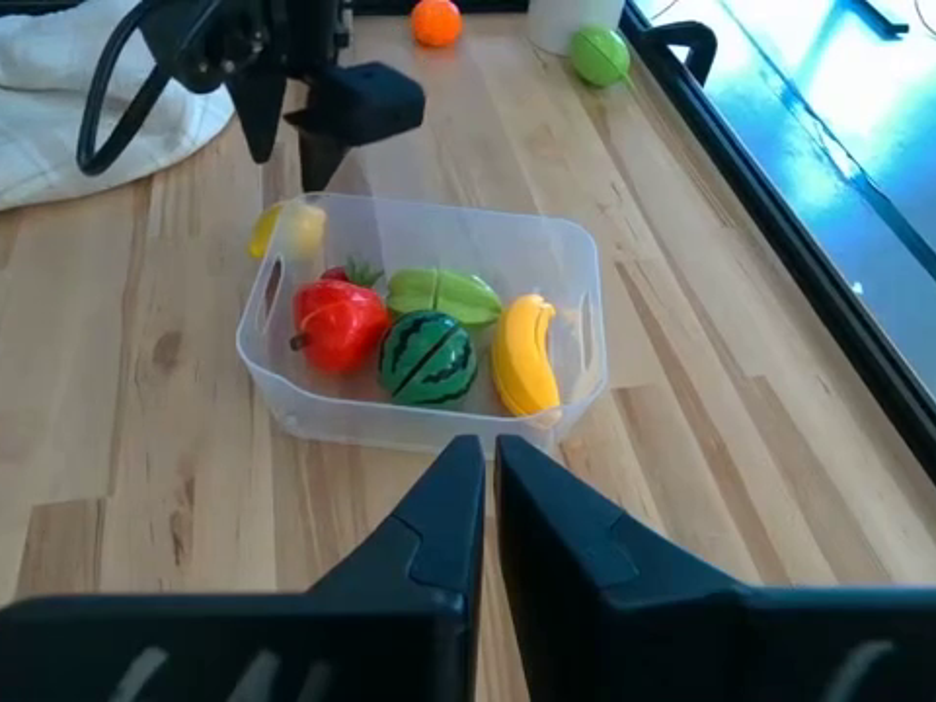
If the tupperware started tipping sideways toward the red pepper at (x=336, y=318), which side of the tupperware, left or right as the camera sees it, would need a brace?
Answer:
left
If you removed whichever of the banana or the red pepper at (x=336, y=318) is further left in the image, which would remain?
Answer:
the banana
